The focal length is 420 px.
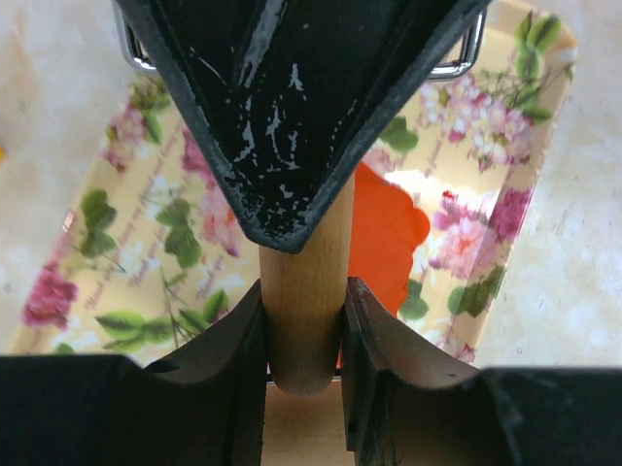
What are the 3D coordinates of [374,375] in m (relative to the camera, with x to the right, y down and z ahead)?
(0.011, 0.024, 0.071)

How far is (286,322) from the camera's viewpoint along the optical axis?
0.366 feet

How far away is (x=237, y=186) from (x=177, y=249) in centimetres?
15.6

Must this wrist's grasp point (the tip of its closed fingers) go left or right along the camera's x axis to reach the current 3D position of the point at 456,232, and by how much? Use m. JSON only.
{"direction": "right", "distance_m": 0.077}

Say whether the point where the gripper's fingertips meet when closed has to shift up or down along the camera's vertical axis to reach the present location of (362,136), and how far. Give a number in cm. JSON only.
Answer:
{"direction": "up", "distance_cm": 3.5}

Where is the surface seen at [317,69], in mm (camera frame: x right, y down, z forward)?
(1, -25, 64)

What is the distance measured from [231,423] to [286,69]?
5.4cm

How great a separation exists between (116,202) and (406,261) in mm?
157

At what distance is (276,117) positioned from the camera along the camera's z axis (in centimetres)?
6.9

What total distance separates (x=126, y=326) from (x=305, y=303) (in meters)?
0.148

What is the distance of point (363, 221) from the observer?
8.67 inches

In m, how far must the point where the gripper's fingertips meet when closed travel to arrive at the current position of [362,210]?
0.083

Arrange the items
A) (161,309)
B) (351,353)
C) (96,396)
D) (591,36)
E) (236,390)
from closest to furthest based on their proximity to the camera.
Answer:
(96,396) → (236,390) → (351,353) → (161,309) → (591,36)

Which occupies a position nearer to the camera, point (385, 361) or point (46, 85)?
point (385, 361)

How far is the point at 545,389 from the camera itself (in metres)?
0.033

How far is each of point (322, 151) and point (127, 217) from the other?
0.180 metres

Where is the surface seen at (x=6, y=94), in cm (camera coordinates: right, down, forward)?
(-17.2, -7.8, 23.4)

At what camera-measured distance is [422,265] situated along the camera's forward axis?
8.70 inches

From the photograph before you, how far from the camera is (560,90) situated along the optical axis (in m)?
0.225

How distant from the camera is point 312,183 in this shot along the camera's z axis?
7.7 centimetres

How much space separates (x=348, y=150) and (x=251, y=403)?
0.051m

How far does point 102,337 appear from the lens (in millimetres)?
217

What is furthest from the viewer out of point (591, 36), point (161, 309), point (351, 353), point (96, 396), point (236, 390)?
point (591, 36)

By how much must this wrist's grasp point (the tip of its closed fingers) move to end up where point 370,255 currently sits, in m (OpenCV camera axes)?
(0.031, -0.007, 0.068)

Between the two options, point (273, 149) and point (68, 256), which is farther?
point (68, 256)

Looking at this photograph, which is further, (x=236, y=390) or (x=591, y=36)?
(x=591, y=36)

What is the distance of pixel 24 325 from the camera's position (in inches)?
8.63
